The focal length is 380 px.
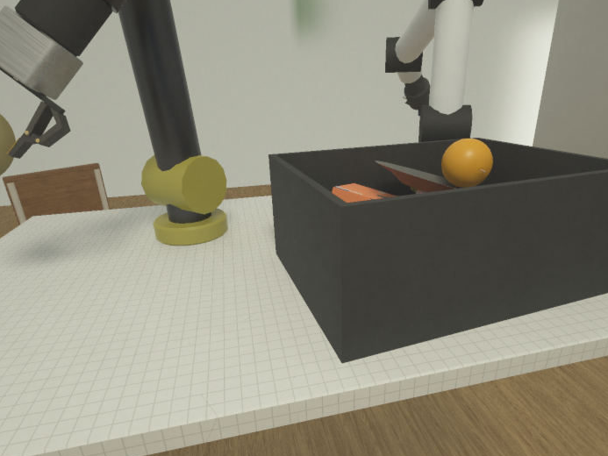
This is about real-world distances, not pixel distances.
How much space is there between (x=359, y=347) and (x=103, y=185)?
7.010ft

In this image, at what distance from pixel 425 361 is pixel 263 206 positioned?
24.16 inches

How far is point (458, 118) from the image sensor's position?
713 millimetres

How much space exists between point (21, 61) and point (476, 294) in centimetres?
57.4

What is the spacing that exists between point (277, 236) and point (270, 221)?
7.90 inches

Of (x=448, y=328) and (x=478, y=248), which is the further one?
(x=448, y=328)

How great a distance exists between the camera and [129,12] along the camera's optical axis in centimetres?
59.0

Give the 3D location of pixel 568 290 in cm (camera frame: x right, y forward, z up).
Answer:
(33.3, 46.2, -7.9)

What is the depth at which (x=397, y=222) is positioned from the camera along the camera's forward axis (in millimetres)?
353

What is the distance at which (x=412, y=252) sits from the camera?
369 mm

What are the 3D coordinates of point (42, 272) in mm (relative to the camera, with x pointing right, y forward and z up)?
(-420, 630, -72)

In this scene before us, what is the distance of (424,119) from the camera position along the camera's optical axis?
72.6 centimetres

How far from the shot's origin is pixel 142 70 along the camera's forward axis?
62.2 cm

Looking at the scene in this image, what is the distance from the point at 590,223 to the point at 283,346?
38.7 centimetres

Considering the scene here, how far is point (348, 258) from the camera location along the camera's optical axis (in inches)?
13.75

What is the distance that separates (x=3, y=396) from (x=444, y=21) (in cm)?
81.4

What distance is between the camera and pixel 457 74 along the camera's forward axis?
69.6 centimetres

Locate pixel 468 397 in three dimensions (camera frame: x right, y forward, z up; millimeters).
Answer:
(678, 1518, -702)

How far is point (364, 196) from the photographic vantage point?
48.2 centimetres
